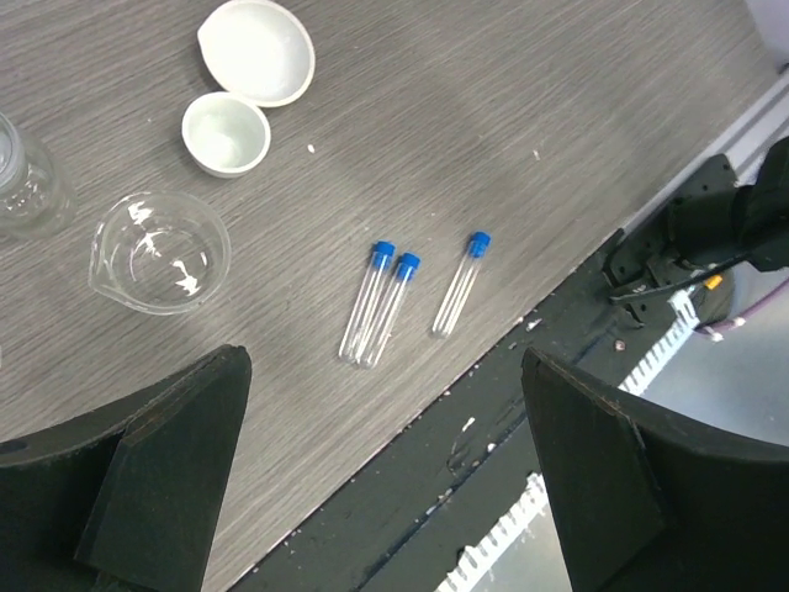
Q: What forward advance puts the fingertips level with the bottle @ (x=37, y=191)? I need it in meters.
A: ~0.087m
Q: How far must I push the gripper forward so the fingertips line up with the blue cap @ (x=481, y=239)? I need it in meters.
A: ~0.178m
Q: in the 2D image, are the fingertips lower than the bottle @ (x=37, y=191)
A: Yes
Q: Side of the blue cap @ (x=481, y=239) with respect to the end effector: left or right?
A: Right
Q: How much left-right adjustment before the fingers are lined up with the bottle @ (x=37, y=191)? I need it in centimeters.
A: 15.1cm to the left
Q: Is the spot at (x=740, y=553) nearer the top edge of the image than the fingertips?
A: No
